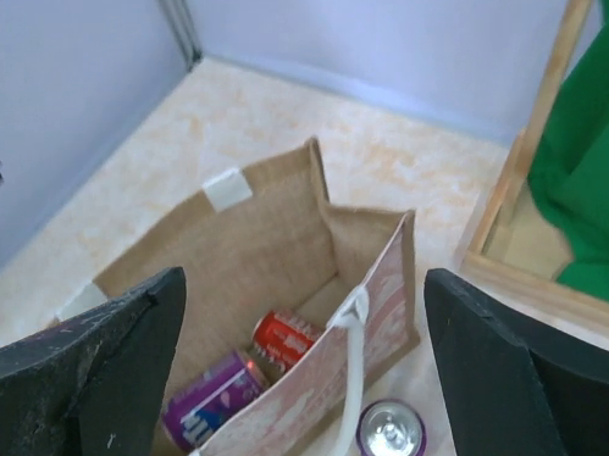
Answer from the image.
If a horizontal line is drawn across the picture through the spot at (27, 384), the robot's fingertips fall above it.
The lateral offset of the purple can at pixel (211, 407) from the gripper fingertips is 10.8 cm to the left.
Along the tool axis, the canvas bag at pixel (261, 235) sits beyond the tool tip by 22.0 cm.
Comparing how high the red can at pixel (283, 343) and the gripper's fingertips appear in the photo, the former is lower.
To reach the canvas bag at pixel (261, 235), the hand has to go left.
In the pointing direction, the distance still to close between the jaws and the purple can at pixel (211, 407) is 8.6 cm.
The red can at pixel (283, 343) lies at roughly 53.6 cm from the camera.
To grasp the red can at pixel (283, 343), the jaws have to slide left.
